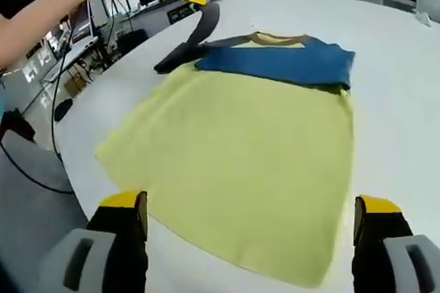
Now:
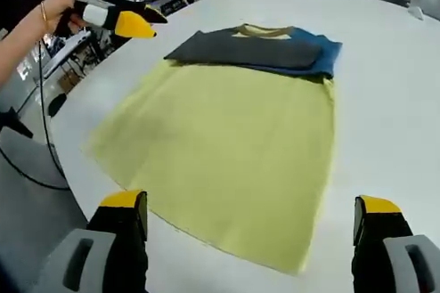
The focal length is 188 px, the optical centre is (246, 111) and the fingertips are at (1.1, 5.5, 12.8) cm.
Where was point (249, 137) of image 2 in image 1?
[268, 149]
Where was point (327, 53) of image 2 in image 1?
[342, 63]
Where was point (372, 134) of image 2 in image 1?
[389, 144]
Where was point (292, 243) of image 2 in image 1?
[310, 258]
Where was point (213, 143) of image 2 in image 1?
[229, 154]
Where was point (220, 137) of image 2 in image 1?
[237, 148]
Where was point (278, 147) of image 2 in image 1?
[297, 159]
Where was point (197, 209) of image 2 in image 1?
[210, 223]
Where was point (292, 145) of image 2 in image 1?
[311, 157]
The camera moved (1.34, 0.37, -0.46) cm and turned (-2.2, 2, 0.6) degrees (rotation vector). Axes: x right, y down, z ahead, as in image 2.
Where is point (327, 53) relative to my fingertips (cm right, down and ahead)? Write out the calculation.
Match in image 1: (342, 63)
Lens distortion: too large to triangulate
Estimated depth ≈ 29.4 cm
Right of the camera ≈ 14.0 cm
Down from the camera ≈ -9.9 cm
Offset = (right, down, depth) - fingertips = (14.0, -9.9, 29.4) - (1.1, 5.5, 12.8) = (12.9, -15.4, 16.6) cm
Between the fingers? no
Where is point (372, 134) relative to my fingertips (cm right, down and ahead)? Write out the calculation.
Match in image 1: (389, 144)
Lens distortion: too large to triangulate
Estimated depth ≈ 18.6 cm
Right of the camera ≈ 15.0 cm
Down from the camera ≈ 2.7 cm
Offset = (right, down, depth) - fingertips = (15.0, 2.7, 18.6) - (1.1, 5.5, 12.8) = (13.9, -2.8, 5.8) cm
Between the fingers? no
